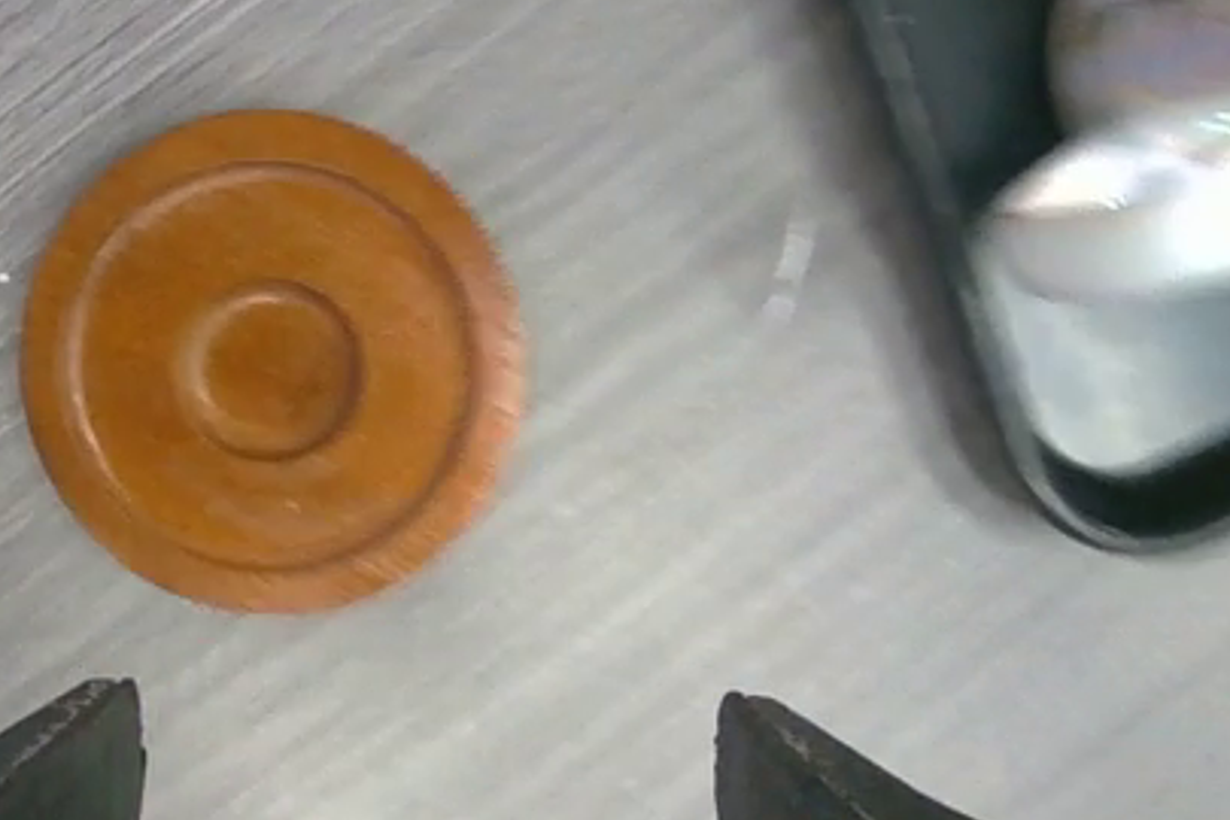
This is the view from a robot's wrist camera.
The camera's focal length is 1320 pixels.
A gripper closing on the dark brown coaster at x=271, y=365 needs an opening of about 10.8 centimetres.
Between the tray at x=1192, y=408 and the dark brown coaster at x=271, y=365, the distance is 21.4 centimetres.
